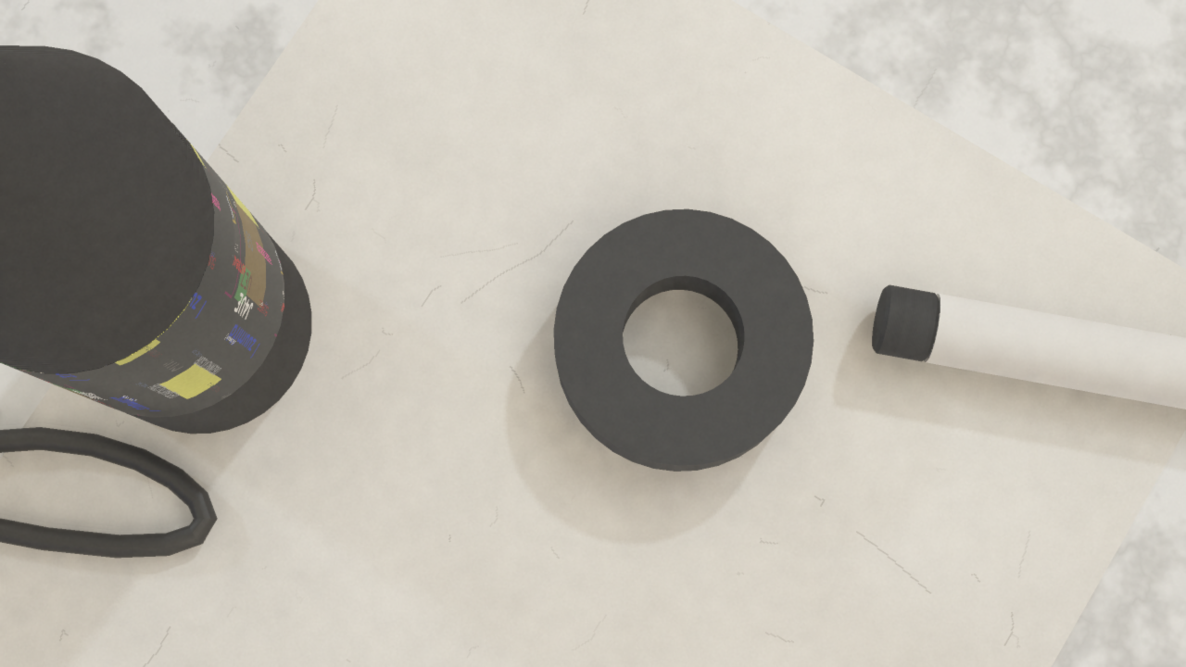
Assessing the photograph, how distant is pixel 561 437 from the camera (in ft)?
1.398

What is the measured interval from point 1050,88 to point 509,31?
0.505 feet

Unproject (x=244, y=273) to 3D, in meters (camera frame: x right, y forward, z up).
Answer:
(-0.077, 0.346, 0.013)

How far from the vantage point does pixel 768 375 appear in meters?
0.410

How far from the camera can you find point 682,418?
1.339 ft

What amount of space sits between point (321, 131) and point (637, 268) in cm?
10.0

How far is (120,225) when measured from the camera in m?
0.279

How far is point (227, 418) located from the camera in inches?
16.15

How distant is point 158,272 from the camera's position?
29.2 centimetres

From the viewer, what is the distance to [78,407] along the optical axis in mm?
427

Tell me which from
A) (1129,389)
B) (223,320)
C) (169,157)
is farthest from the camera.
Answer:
(1129,389)

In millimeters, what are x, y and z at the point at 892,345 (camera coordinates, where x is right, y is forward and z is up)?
(79, 416, -3)

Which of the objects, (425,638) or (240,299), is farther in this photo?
(425,638)

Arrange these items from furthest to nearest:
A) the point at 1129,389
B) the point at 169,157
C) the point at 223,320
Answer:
the point at 1129,389 > the point at 223,320 > the point at 169,157

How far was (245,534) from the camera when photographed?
422 millimetres

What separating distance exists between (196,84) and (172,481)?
11.2 centimetres

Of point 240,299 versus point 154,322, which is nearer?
point 154,322

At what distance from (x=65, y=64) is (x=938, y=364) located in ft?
0.791

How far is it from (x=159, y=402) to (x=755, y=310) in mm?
153

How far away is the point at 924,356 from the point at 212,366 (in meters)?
0.184

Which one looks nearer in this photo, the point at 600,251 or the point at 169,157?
the point at 169,157

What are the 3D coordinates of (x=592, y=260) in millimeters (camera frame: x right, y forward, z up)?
(0, 415, 19)

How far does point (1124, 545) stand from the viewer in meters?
0.422
